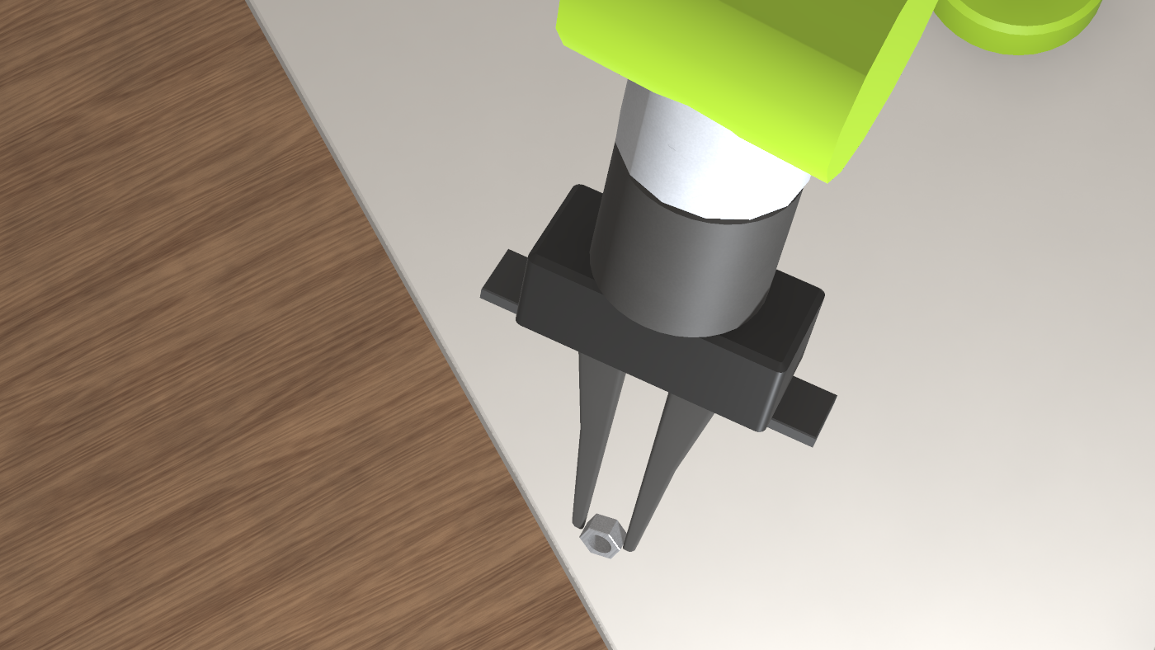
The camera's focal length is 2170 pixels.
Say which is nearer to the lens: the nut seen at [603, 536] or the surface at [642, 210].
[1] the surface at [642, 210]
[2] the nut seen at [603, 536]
[1]
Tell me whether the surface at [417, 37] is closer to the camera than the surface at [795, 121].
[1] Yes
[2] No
[2]
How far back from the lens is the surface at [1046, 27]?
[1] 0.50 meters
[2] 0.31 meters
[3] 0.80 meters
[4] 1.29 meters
[4]
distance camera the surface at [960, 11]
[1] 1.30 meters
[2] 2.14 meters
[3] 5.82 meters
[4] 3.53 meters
[1]
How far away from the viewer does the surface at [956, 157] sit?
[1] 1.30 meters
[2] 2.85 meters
[1]
